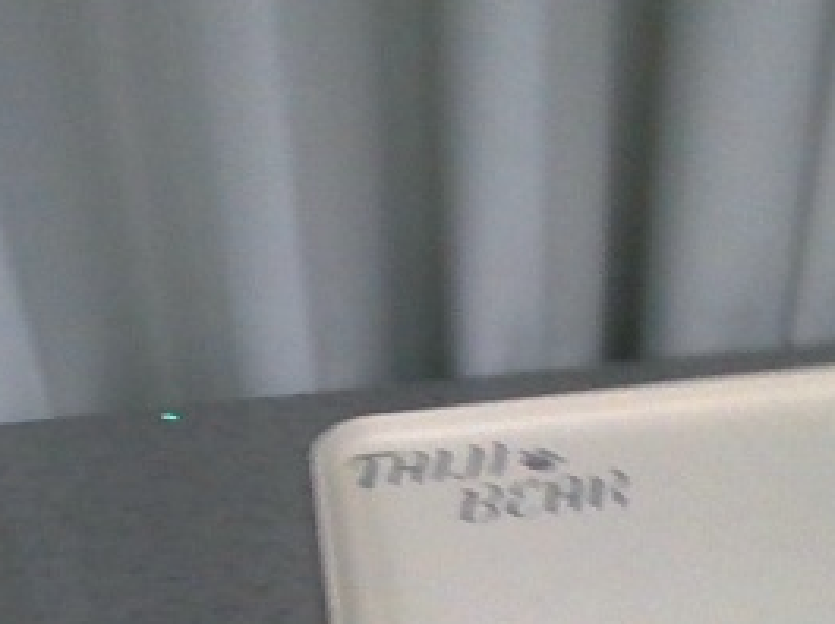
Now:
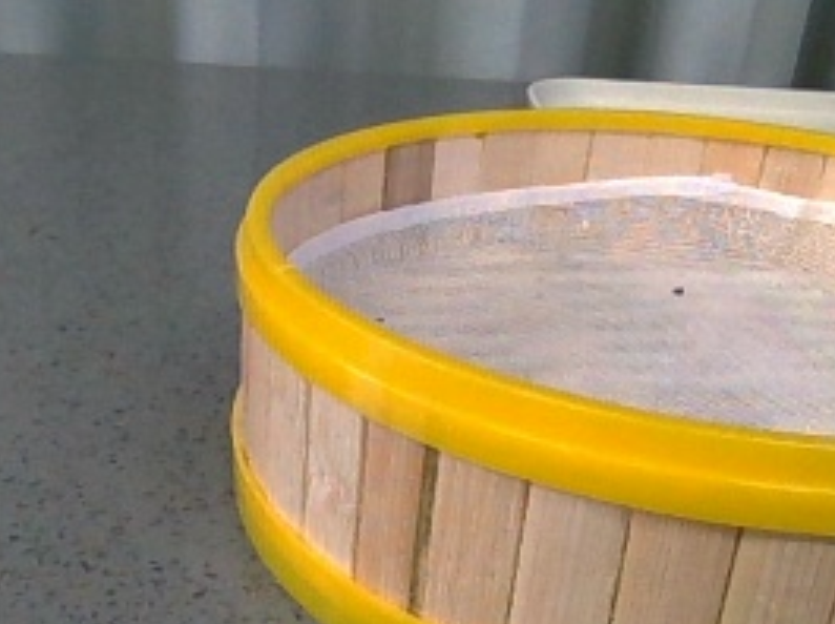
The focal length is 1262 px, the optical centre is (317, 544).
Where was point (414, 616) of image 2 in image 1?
out of view
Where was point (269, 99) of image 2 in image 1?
[63, 482]
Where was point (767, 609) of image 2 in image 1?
out of view
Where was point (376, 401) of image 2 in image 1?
out of view
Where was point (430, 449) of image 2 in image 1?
out of view
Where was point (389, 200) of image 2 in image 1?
out of view
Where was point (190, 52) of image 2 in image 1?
out of view
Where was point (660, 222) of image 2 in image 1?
out of view
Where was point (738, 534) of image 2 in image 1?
out of view
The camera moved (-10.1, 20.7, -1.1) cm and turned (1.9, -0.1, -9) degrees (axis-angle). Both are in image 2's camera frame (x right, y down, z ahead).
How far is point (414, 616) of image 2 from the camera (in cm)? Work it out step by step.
Same point in image 1: out of view, so can't triangulate
Depth ≈ 23.7 cm
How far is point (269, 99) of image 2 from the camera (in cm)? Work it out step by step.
Same point in image 1: (63, 482)
Lens distortion: small
Without the rotation = (63, 482) rotated by (-1.9, 0.1, 9) degrees = (75, 485)
Parallax in y = 485 - 99 = 386 px
Pixels from centre = 485 - 544 = -59 px
Depth = (focal length × move down - pixels from centre × move ahead) / parallax = (1262 × 20.7 - (-59) × (-1.1)) / 386 = (26123.4 - 64.9) / 386 = 26058.5 / 386 = 67.5 cm
